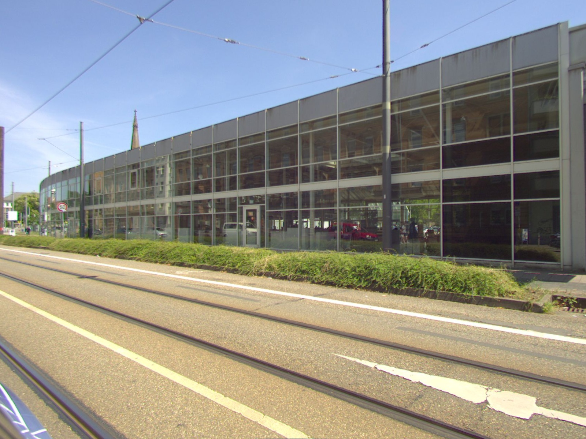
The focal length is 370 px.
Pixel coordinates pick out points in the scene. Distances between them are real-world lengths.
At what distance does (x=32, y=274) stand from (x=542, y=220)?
631 inches

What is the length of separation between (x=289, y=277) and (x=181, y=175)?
71.2 ft

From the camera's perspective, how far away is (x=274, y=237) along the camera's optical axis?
19.1m

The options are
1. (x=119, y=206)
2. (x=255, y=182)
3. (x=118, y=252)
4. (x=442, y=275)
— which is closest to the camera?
(x=442, y=275)

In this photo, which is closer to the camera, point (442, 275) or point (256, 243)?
point (442, 275)

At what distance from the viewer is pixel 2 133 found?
1663 inches

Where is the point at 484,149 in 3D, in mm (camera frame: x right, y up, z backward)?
(12785, 4507, -24112)

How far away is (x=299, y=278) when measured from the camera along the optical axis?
998 centimetres

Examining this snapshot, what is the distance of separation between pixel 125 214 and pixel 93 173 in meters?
5.83

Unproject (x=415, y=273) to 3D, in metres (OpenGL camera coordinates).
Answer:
(2.72, -1.17, -8.06)

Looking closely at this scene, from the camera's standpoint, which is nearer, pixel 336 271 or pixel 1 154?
pixel 336 271

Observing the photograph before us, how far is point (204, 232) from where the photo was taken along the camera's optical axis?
25901 mm

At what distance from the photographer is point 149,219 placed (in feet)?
88.3

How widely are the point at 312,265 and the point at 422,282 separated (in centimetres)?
315

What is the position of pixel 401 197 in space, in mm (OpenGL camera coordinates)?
(12166, 2462, -40686)

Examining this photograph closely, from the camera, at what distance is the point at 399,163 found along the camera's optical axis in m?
28.9

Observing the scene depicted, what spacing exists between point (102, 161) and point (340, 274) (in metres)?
28.5

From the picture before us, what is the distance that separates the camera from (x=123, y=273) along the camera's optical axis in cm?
1230

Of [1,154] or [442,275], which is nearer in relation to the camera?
[442,275]

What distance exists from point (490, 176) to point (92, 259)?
17910 mm

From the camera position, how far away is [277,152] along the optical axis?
82.0 ft

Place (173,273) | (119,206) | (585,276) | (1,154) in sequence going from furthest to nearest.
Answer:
(1,154) > (119,206) > (173,273) > (585,276)

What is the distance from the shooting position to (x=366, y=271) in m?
8.78
